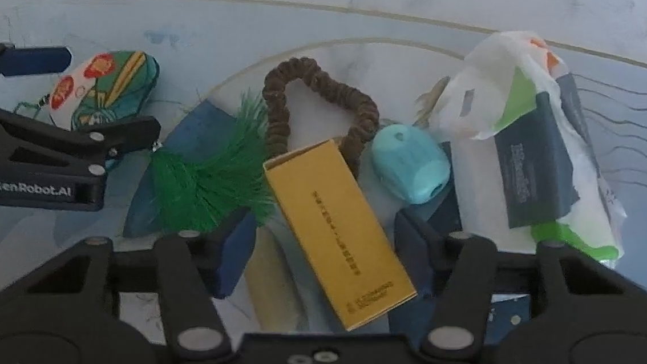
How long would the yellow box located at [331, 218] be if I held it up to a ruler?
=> It's 2.8 inches long.
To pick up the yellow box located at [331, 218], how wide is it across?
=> About 1.2 inches, judging by the image.
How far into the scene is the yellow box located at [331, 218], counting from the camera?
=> 6.2 inches.
